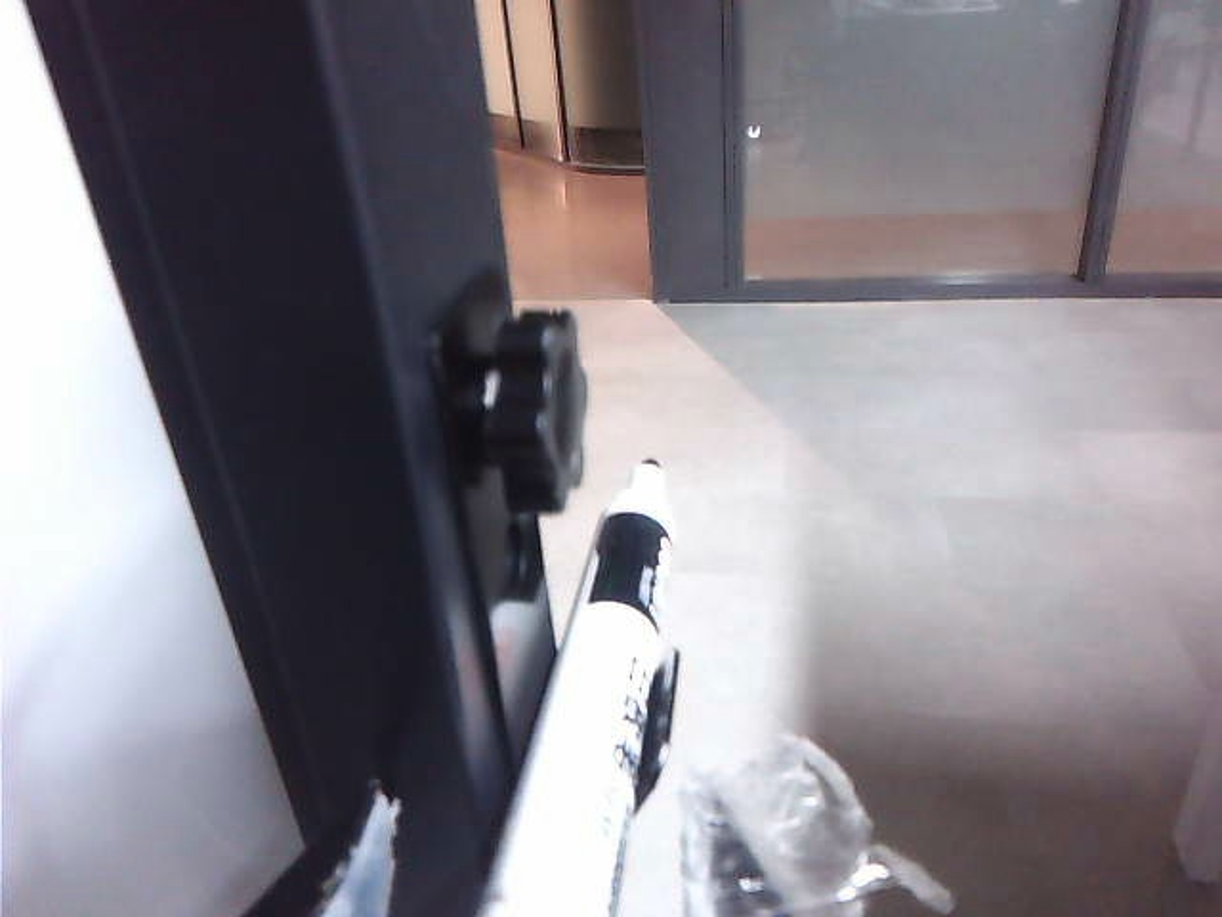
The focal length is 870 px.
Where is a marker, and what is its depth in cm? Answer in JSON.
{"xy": [596, 753], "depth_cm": 10.6}
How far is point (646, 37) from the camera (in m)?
2.10
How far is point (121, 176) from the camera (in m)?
0.07
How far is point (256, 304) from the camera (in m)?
0.08
